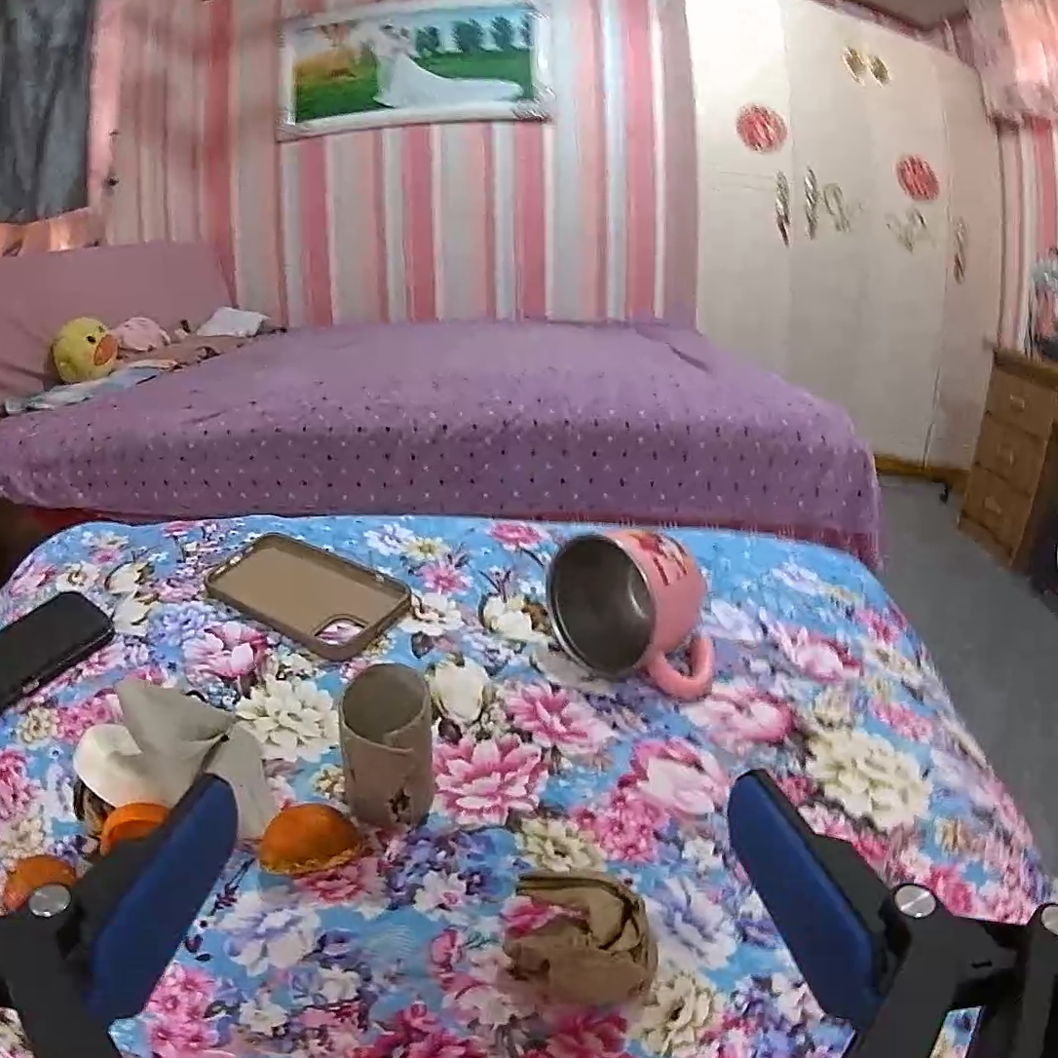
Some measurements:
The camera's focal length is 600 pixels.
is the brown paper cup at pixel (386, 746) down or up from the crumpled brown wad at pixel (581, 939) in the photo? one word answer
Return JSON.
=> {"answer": "up"}
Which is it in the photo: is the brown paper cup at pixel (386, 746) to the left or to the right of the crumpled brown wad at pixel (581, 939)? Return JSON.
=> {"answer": "left"}
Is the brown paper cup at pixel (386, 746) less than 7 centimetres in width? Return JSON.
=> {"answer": true}
